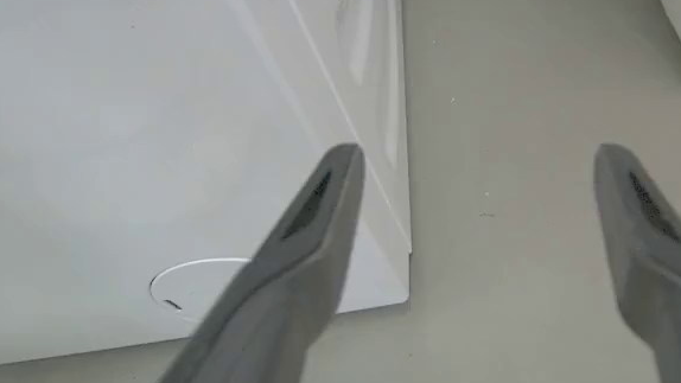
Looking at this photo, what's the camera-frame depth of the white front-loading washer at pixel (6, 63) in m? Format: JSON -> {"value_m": 0.270}
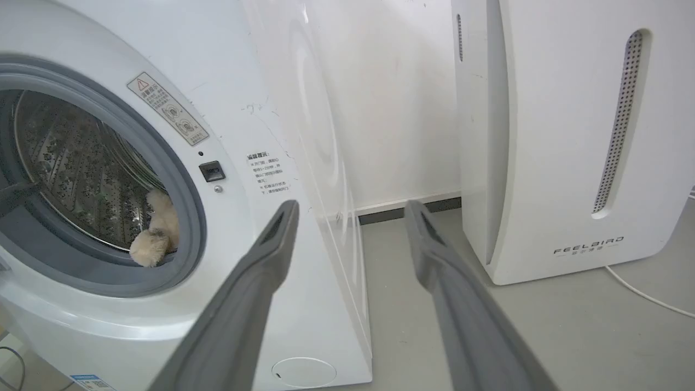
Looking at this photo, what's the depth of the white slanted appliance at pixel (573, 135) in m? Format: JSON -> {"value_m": 0.406}
